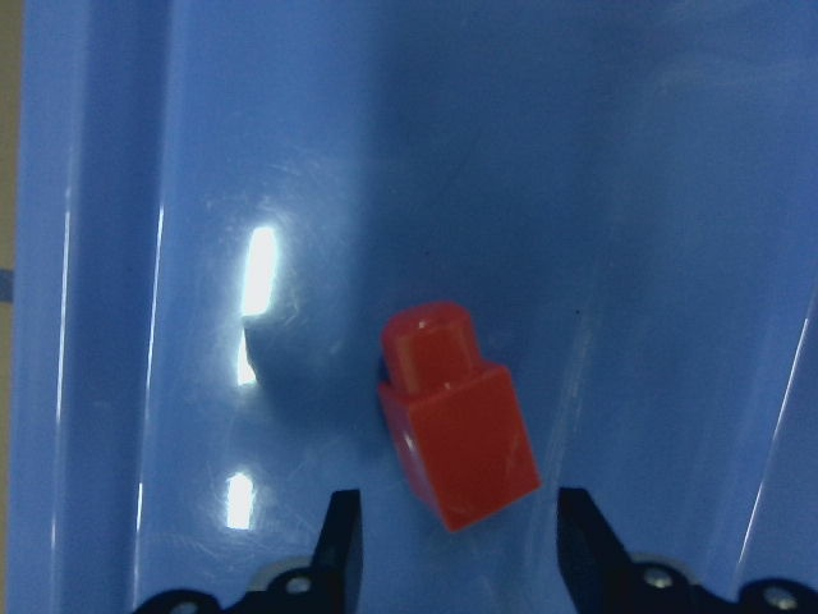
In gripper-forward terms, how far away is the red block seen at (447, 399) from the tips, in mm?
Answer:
6 mm
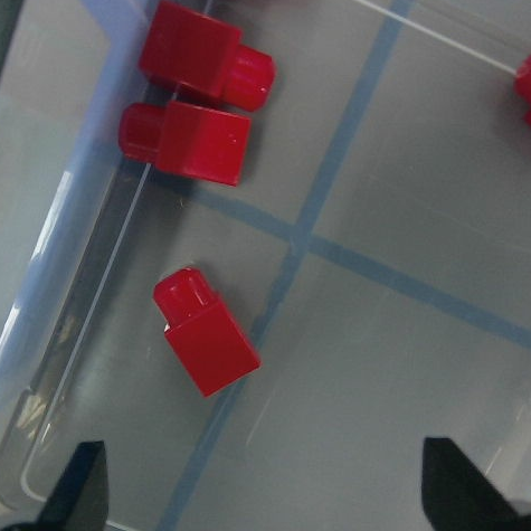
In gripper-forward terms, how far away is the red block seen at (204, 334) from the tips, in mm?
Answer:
80 mm
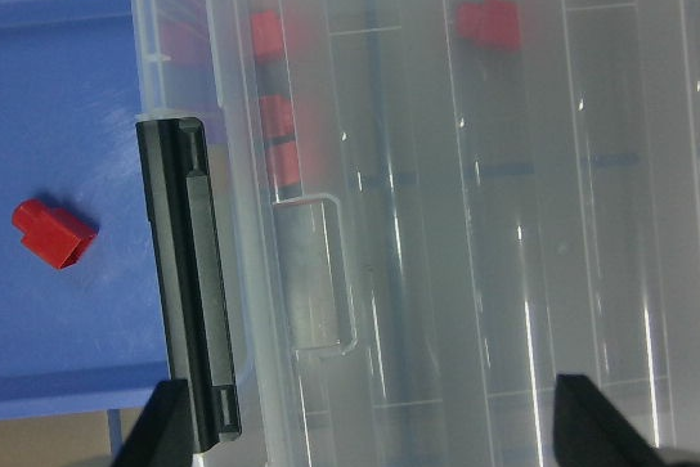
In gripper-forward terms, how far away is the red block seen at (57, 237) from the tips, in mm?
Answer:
292 mm
